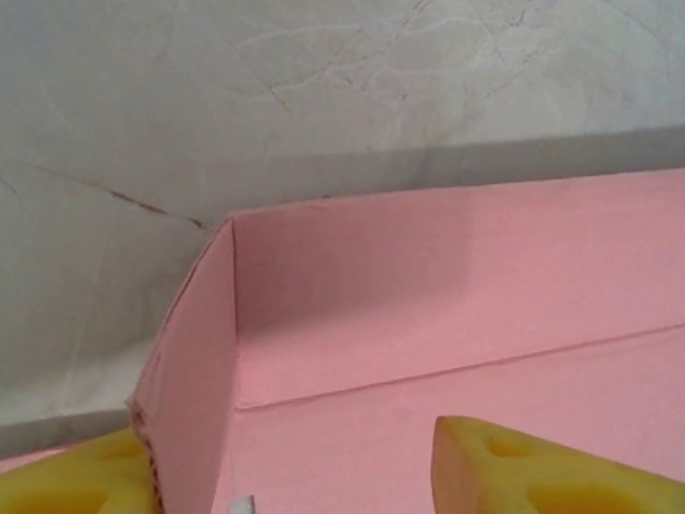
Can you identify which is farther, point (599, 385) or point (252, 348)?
point (599, 385)

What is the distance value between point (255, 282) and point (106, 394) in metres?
0.03

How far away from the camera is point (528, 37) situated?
0.434 feet

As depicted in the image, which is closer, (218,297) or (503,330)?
(218,297)

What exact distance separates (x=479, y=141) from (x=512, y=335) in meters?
0.04

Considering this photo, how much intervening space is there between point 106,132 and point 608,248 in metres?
0.10

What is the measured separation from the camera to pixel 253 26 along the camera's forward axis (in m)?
0.11

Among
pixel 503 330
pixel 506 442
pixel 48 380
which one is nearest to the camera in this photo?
pixel 506 442

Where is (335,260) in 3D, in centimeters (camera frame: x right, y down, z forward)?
(-0.1, 0.0, 11.6)

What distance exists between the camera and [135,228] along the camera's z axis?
0.361ft

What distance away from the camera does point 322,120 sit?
119mm

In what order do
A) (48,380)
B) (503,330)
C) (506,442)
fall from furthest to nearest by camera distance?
(503,330), (48,380), (506,442)

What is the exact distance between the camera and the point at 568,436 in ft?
0.48

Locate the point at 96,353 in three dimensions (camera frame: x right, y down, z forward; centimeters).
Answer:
(-4.4, 1.7, 11.1)

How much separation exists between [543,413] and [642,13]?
93 mm

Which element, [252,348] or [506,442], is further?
[252,348]

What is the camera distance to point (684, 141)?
151mm

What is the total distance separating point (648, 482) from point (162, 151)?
0.09 meters

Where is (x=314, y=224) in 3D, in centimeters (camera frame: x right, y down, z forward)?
(-0.5, -0.6, 11.3)

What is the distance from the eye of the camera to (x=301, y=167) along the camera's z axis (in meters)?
0.12

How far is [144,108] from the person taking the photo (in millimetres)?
107

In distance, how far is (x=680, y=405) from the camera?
0.16 metres
